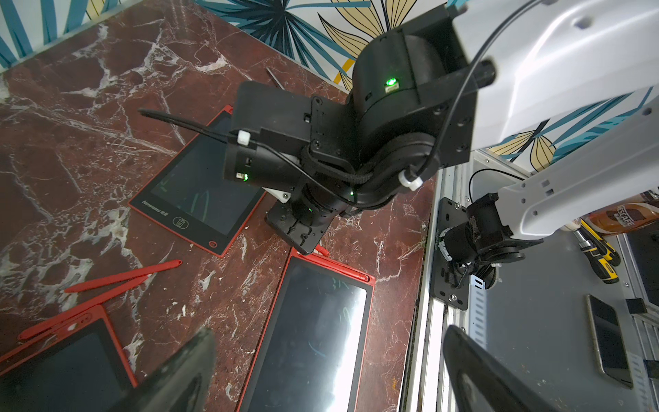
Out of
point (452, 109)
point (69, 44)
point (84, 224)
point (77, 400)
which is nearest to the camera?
point (452, 109)

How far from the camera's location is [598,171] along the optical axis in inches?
9.01

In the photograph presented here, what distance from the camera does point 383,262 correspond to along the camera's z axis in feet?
1.30

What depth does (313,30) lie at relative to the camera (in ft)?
1.73

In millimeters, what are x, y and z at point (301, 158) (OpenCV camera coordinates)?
(-19, -31, 164)

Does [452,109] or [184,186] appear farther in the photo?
[184,186]

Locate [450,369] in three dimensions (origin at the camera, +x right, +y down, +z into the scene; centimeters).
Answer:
(4.7, 6.0, 8.9)

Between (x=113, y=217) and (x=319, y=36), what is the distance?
0.52m

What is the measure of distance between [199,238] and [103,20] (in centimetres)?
43.8

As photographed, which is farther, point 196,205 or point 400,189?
point 196,205

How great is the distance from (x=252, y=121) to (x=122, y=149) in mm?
325

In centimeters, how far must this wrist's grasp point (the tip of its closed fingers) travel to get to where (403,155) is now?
9.4

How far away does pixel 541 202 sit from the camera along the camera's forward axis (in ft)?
0.91

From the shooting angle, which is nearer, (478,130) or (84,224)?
(478,130)

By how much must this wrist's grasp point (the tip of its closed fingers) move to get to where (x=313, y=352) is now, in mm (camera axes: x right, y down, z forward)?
(-21, 135, 214)

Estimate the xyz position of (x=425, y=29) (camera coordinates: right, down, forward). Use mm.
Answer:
(59, -99, 139)

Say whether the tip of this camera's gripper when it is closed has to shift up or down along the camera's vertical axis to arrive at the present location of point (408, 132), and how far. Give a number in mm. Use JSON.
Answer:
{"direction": "up", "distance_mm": 89}

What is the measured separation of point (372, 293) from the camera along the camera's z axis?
0.37 metres

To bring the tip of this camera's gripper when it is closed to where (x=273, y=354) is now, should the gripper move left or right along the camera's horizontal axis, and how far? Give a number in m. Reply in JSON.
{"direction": "left", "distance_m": 0.070}

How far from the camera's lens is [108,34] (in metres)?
0.41

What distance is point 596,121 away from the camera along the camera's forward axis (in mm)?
487

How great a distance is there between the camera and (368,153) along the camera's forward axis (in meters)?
0.15

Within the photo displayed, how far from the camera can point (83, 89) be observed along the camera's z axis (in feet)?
1.18

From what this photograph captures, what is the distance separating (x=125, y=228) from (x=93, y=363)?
0.14 metres

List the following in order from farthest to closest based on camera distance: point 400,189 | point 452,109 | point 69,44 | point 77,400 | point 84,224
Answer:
1. point 69,44
2. point 84,224
3. point 77,400
4. point 400,189
5. point 452,109

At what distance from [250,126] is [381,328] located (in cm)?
33.1

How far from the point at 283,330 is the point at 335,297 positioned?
85mm
